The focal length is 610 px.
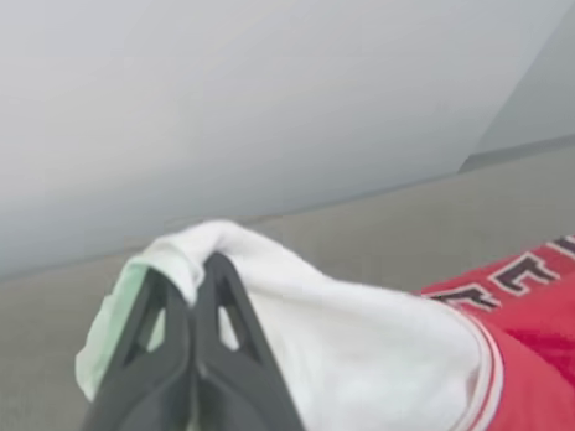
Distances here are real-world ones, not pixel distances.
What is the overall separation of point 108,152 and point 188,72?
119 millimetres

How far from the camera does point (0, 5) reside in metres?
0.392

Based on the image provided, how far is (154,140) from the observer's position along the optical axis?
0.580 metres

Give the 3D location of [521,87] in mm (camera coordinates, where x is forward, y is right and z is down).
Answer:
(756, 277, -154)

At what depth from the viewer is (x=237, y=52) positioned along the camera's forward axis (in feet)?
1.724

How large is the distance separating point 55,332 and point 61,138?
0.180 m

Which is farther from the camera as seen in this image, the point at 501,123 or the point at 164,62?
the point at 501,123

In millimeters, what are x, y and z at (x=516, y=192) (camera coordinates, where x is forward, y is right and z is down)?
(685, 242, -26)

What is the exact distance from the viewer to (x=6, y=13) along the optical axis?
0.399 meters

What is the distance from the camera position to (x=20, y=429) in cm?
39.9

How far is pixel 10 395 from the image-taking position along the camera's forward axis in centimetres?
41.0

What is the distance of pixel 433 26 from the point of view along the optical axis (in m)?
0.600

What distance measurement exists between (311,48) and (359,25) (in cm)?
4.8

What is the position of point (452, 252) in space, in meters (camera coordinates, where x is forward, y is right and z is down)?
(0.605, 0.155, 0.033)

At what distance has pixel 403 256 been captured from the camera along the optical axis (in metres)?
0.587

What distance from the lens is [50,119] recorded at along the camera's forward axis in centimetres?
50.1

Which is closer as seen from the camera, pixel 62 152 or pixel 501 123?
pixel 62 152

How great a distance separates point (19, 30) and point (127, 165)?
20.1 centimetres

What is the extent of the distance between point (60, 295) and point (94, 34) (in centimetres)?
20.6

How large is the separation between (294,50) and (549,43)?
0.323m
